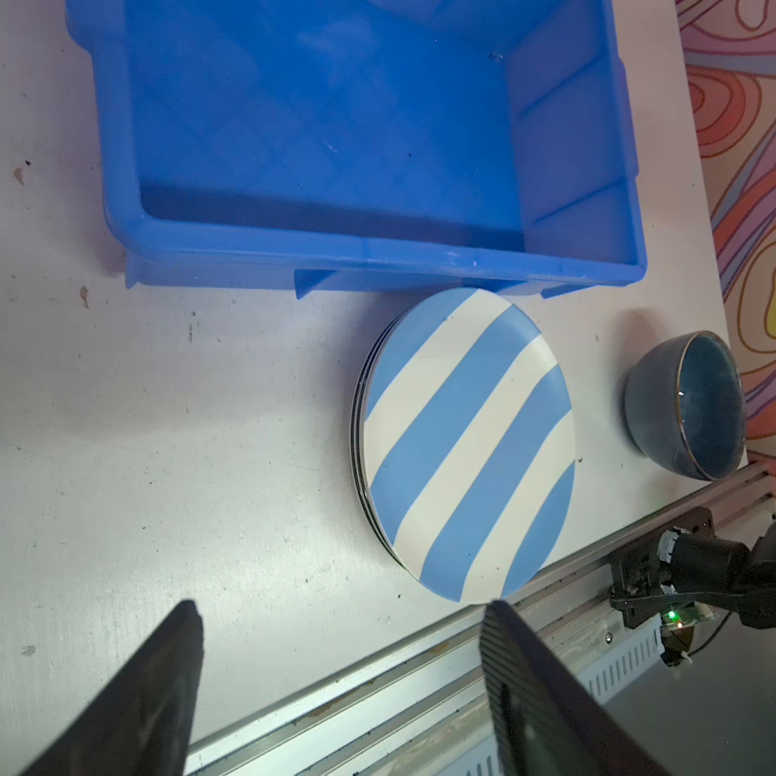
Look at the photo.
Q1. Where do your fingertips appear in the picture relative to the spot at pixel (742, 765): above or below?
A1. above

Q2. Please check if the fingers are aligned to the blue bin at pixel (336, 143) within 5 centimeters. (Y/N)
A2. N

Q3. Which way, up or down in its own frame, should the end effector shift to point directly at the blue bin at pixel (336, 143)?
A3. up

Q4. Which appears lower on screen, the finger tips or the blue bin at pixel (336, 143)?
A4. the finger tips

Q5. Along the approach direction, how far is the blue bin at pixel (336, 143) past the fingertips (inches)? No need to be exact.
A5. 11 inches

